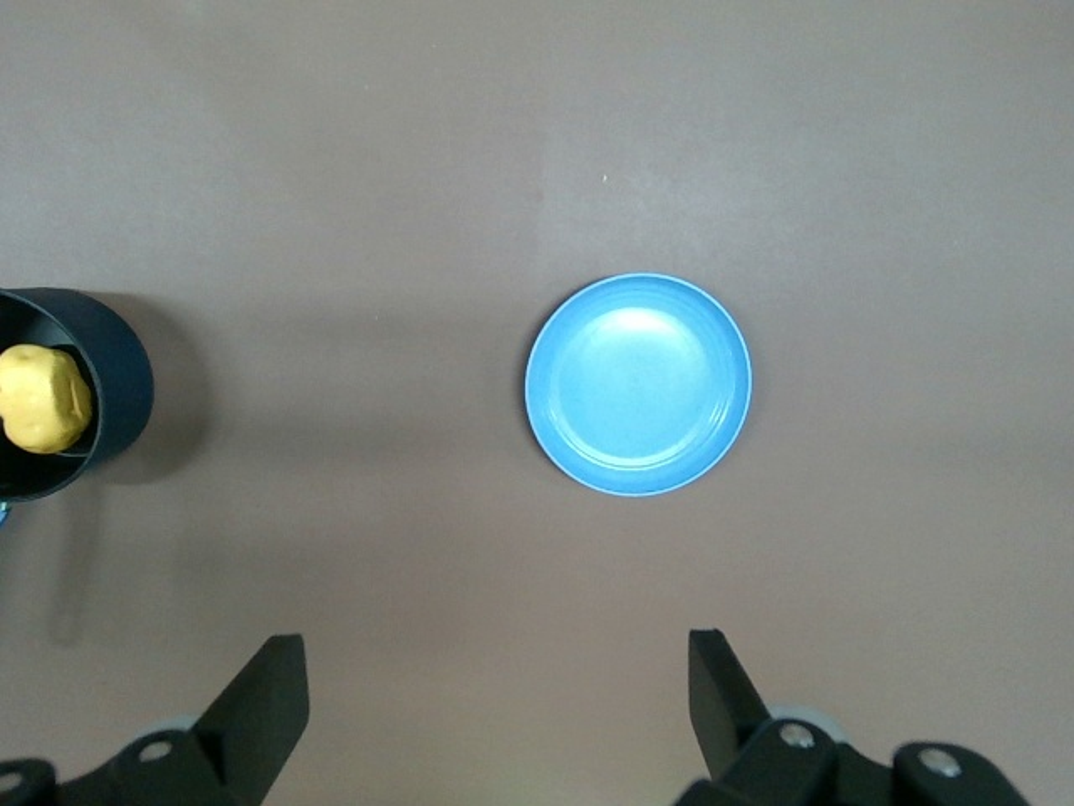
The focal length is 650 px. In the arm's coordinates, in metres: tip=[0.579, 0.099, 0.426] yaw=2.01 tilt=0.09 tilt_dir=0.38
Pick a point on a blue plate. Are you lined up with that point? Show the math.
Blue plate: pixel (640, 378)
Going straight down, the gripper lands at: (526, 376)
Error right in the picture ≈ 0.101 m
Error up in the picture ≈ -0.006 m
Picture right, in the arm's axes = (cos(yaw), sin(yaw)) = (cos(2.01), sin(2.01)) = (-0.425, 0.905)
Picture up, in the arm's axes = (-sin(yaw), cos(yaw)) = (-0.905, -0.425)
Move = error right * picture right + error up * picture up = 0.101 * (-0.425, 0.905) + (-0.006) * (-0.905, -0.425) = (-0.037, 0.094) m
Target = tip + move = (0.579, 0.099) + (-0.037, 0.094) = (0.542, 0.193) m
Length of the move = sqrt((-0.037)^2 + 0.094^2) = 0.101 m
Lined up (within 0.02 m)? 0.101 >= 0.02, so no
